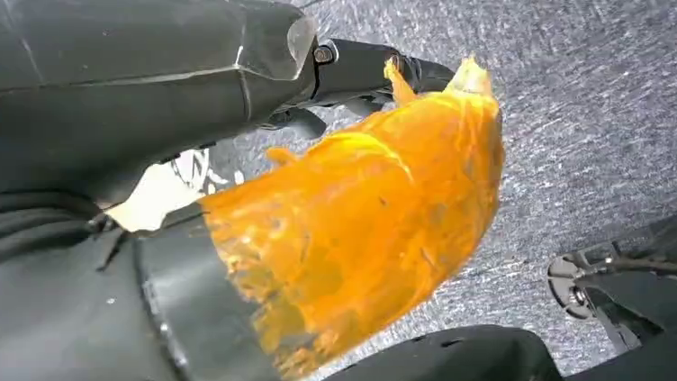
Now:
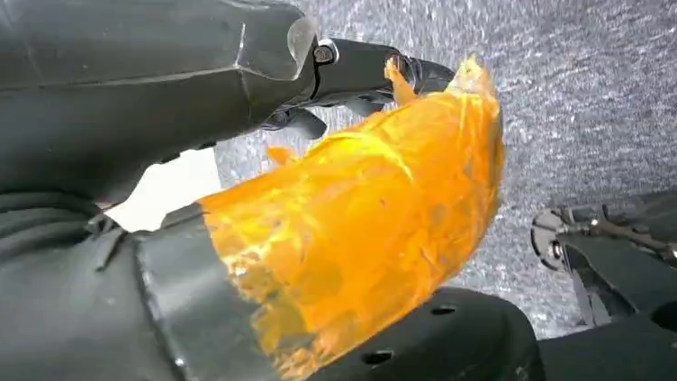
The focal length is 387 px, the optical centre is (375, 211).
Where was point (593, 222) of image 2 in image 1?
[608, 261]
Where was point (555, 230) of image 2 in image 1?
[571, 276]
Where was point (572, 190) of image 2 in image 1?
[578, 233]
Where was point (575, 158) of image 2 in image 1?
[573, 202]
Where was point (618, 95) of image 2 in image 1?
[595, 136]
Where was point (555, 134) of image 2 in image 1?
[548, 183]
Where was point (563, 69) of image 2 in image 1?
[539, 124]
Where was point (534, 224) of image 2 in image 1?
[550, 275]
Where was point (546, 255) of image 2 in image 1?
[570, 304]
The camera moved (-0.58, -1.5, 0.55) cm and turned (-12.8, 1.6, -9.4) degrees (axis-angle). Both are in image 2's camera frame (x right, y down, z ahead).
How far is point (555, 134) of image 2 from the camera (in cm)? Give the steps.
Match in image 1: (548, 183)
Lens distortion: small
Corrected for the turn = (548, 183) rotated by (12.8, -1.6, 9.4) degrees = (550, 124)
Disparity in y = 124 - 134 = -10 px
Pixels from centre = 124 - 211 = -87 px
Depth = (focal length * move down - pixels from centre * move ahead) / disparity = (387 * (-1.5) - (-87) * 0.55) / (-10) = (-580.5 - (-47.85)) / (-10) = -532.65 / (-10) = 53.3 cm
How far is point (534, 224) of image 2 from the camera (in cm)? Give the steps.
Match in image 1: (550, 275)
Lens distortion: small
Corrected for the turn = (550, 275) rotated by (12.8, -1.6, 9.4) degrees = (529, 214)
Disparity in y = 214 - 224 = -10 px
Pixels from centre = 214 - 211 = 3 px
Depth = (focal length * move down - pixels from centre * move ahead) / disparity = (387 * (-1.5) - 3 * 0.55) / (-10) = (-580.5 - 1.65) / (-10) = -582.15 / (-10) = 58.2 cm
